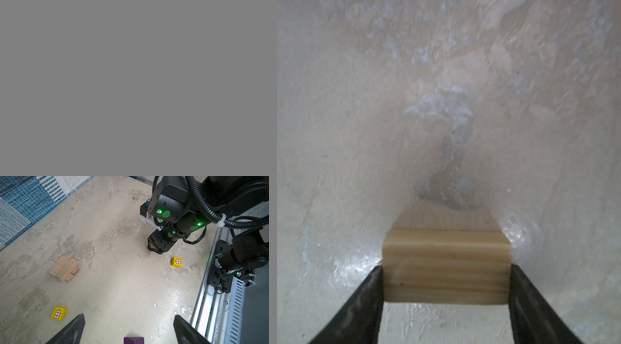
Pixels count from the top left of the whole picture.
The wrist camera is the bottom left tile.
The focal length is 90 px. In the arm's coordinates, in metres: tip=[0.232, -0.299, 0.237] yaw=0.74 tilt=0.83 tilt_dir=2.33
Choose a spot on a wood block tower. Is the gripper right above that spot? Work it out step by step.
Wood block tower: at (63, 268)
Spot straight below the gripper: (129, 300)
Error right in the picture ≈ -0.205 m
Error up in the picture ≈ 0.093 m
Picture right, in the arm's axes = (cos(yaw), sin(yaw)) = (cos(0.74), sin(0.74)) = (0.738, 0.674)
Picture up, in the arm's axes = (-sin(yaw), cos(yaw)) = (-0.674, 0.738)
Move = error right × picture right + error up × picture up = -0.205 × (0.738, 0.674) + 0.093 × (-0.674, 0.738) = (-0.214, -0.070) m
Goal = tip + move = (0.232, -0.299) + (-0.214, -0.070) = (0.018, -0.369) m
Distance to move = √((-0.214)² + (-0.070)²) = 0.225 m
Lined up (within 0.02 m)? 0.225 ≥ 0.02, so no
